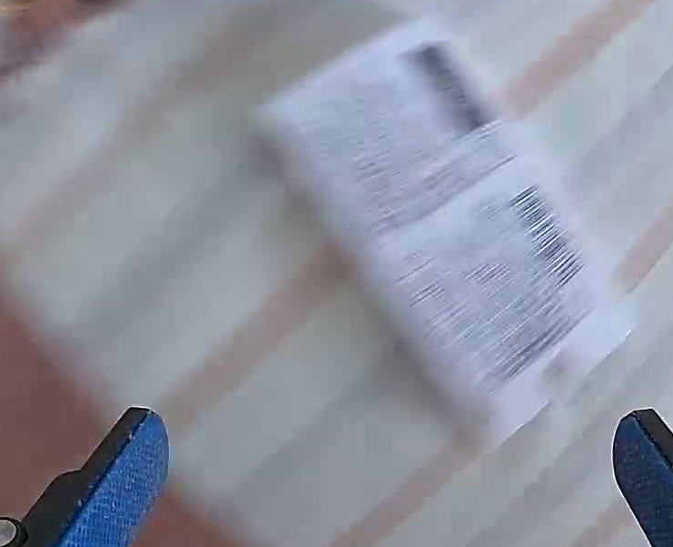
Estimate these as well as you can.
As far as I can tell, the point at (240, 57) is 19.7 centimetres from the camera.
Going straight from the point at (539, 520) to the point at (275, 278) covers 14.6 centimetres.
The vector from the point at (566, 66) to the point at (24, 197) has a length of 22.2 centimetres.
The distance from the camera to the point at (539, 520) is 20.6 centimetres.
A string stretched from the point at (329, 536) to the point at (407, 213) would measure 12.7 centimetres.
The point at (566, 66) sits 20.2 centimetres from the camera.
From where the picture was taken, the point at (275, 278) is about 19.9 centimetres away.
